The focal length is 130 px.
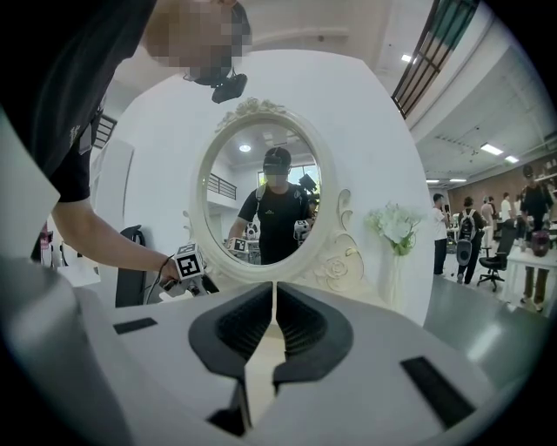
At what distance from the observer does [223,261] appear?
0.434m

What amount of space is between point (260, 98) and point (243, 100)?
0.103m

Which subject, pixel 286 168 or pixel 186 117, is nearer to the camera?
pixel 286 168

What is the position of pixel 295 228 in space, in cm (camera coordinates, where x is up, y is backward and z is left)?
(-2.9, -43.2, -5.9)

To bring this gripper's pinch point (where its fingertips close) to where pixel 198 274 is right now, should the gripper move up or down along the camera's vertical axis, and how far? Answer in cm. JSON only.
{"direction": "down", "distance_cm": 9.1}

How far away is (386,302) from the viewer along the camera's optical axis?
0.886 feet

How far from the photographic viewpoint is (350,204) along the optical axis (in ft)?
1.197

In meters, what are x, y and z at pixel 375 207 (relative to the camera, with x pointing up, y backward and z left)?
(0.039, -0.363, -0.312)

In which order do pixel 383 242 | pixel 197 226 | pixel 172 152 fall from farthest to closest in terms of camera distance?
pixel 172 152 > pixel 197 226 > pixel 383 242

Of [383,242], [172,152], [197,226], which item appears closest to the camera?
[383,242]

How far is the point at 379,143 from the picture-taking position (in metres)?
0.371

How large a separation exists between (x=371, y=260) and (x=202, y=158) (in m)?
0.734

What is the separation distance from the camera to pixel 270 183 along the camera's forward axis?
46.7 cm

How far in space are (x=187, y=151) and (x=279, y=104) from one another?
1.514 ft

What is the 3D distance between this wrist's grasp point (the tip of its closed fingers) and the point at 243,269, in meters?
0.340

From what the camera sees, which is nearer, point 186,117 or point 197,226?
point 197,226

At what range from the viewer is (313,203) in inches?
16.33

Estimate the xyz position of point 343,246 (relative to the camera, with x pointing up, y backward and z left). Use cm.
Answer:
(-7.8, -35.4, -19.0)

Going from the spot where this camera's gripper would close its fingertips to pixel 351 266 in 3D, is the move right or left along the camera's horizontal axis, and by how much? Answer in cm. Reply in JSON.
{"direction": "right", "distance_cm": 22.0}

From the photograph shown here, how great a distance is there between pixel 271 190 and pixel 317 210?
178mm

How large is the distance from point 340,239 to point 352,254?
5.6cm

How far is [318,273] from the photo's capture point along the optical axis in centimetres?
36.3

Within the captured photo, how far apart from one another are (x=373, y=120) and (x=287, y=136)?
14.10 inches

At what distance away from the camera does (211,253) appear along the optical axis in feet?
1.484

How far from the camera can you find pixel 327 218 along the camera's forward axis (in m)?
0.368

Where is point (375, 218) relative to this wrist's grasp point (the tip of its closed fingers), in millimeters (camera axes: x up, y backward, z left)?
(58, -179, -252)

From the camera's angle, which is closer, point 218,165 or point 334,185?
point 334,185
